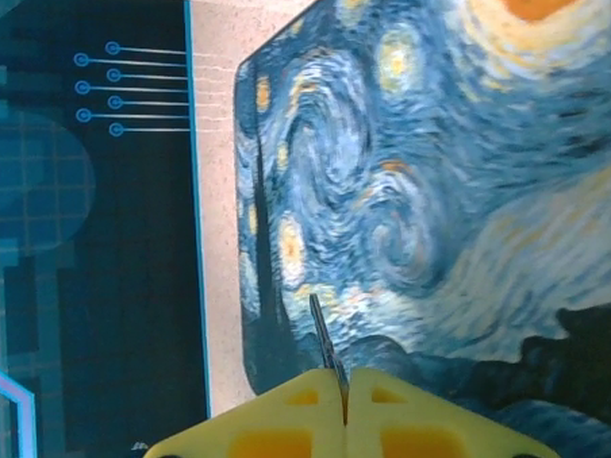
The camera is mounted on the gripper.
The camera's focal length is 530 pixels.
Tell me the distance between the camera and the spot at [442, 141].
A. 9.0 cm B. 6.4 cm
Answer: A
how far away is the spot at [314, 400] from the camera in this shot
A. 8.1 cm B. 5.1 cm C. 13.1 cm
Answer: A
How far away does the spot at [469, 319] sit from the point where this was shot?
A. 8.6 cm B. 14.1 cm C. 23.1 cm
Answer: A
How far does the spot at [538, 377] lie from the point of view of this shot?
A. 4.0 cm B. 2.2 cm C. 7.2 cm
Answer: C
When you look at this photo, can you tell me which of the two, the spot at [595, 138] or the spot at [288, 189], is positioned farther away from the camera that took it?
A. the spot at [288, 189] B. the spot at [595, 138]
Answer: A
Camera distance of the spot at [408, 410]?
A. 7.5 cm B. 4.5 cm
Answer: A
Quick check: how far is the spot at [538, 377] from the spot at [288, 189]?
A. 10.1 cm B. 18.9 cm
Answer: A
